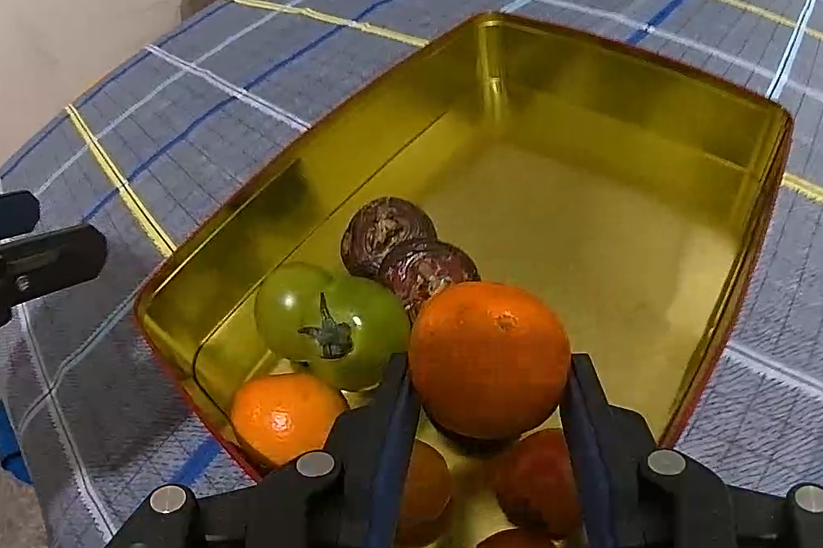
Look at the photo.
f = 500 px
Question: The green tomato located at column 344, row 325 is fixed in place; which horizontal direction should the orange located at column 489, row 350 be shifted to reach it?
Answer: Left

Question: Is the orange located at column 489, row 350 less than 7cm wide from edge to edge?
Answer: Yes

